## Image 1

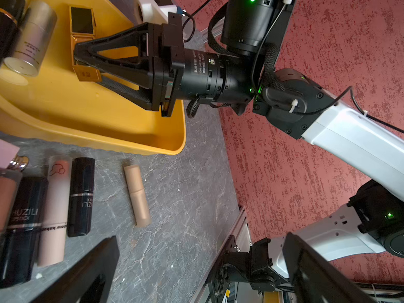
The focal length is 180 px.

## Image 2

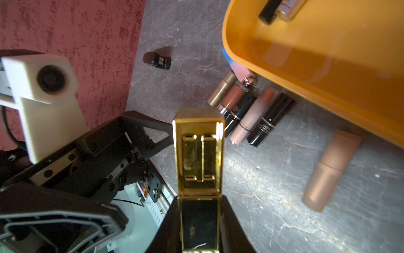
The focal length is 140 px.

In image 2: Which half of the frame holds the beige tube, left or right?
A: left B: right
B
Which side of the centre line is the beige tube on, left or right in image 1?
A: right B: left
B
